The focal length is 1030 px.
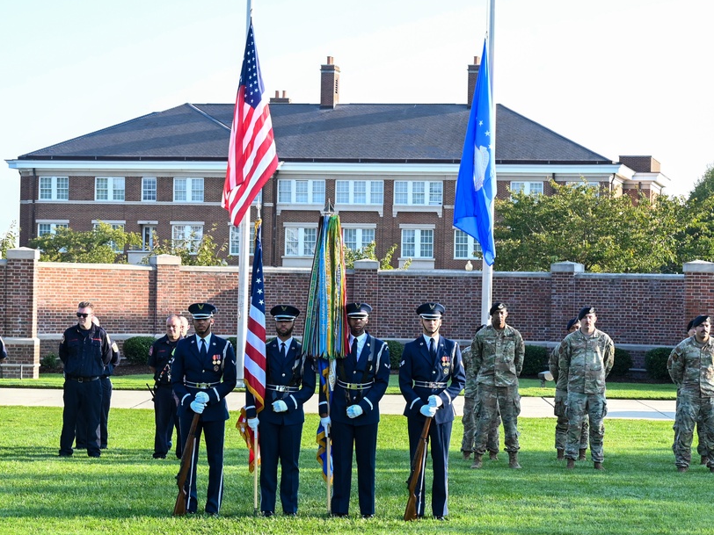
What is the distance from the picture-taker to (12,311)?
84.2 ft

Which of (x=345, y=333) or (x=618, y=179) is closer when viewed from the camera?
(x=345, y=333)

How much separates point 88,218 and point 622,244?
3145 cm

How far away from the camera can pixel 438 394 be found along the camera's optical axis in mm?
10074

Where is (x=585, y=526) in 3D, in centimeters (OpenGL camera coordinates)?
(212, -241, -966)

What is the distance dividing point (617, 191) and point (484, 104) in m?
35.9

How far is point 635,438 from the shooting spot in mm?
16113

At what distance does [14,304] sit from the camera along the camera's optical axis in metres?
25.7

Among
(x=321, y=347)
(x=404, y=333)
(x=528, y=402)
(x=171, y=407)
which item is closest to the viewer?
(x=321, y=347)

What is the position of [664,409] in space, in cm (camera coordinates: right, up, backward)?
(606, -281, -2051)

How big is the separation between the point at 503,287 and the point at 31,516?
20409 mm

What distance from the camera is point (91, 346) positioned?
13.4 m

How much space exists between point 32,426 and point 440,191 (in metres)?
40.7

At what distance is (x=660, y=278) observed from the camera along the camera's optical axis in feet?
91.4

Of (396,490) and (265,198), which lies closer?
(396,490)

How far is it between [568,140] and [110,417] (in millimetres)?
42502

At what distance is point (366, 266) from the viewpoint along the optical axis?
28716 mm

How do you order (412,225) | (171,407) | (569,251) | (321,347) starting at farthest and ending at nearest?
(412,225) → (569,251) → (171,407) → (321,347)

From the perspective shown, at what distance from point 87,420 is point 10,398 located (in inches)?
299

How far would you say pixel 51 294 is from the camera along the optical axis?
27.0 meters

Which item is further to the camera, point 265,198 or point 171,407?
point 265,198

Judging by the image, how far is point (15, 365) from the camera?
25131mm

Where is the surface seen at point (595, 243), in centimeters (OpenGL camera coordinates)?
(804, 80, -3500)
